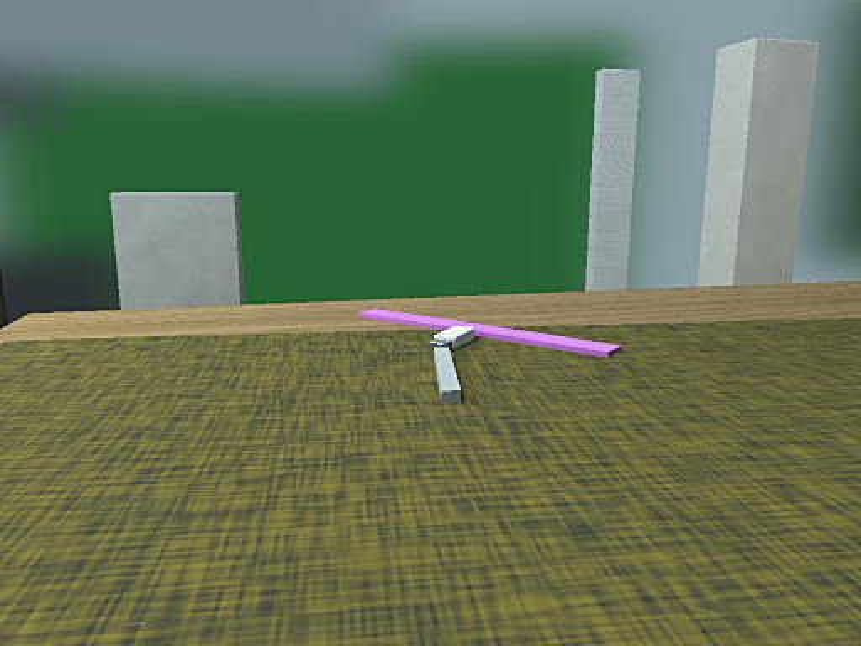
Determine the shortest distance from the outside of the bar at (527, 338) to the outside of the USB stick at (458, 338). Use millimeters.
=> 5
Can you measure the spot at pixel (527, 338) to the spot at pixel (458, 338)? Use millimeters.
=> 48
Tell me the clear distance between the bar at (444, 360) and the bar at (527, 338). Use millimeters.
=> 60
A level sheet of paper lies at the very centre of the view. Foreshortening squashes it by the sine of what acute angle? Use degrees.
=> 12
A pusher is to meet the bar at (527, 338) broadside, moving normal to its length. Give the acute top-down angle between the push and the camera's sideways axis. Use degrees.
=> 53
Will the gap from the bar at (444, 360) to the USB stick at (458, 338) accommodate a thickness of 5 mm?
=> yes
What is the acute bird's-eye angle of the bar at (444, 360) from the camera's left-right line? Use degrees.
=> 88
